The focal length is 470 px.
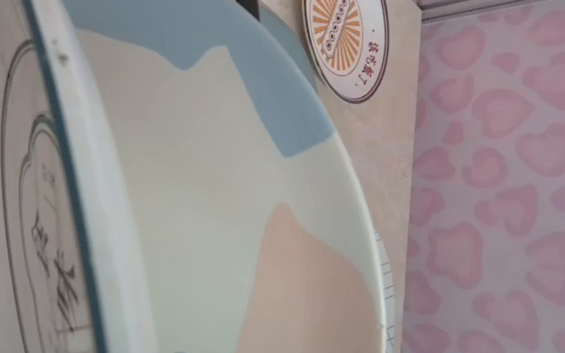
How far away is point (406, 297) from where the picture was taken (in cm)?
86.0

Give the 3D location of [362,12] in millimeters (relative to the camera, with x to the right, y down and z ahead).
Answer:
(102, -211, 676)

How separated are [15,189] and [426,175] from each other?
787 millimetres

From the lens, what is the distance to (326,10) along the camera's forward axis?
60.8 centimetres

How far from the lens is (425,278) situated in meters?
0.85

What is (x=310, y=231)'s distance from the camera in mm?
180

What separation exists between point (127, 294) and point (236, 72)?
117 mm

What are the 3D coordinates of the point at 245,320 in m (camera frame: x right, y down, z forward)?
(-0.017, 0.052, 0.194)

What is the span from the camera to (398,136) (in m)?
0.78

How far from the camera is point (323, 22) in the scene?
1.985 ft

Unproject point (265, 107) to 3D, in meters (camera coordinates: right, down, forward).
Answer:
(-0.007, -0.023, 0.172)

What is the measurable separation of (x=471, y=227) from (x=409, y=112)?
0.18 metres

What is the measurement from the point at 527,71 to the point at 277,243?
2.440 ft

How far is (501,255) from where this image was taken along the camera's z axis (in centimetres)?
80.1

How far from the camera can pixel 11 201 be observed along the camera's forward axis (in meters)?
0.15

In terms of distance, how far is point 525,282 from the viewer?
2.565 ft
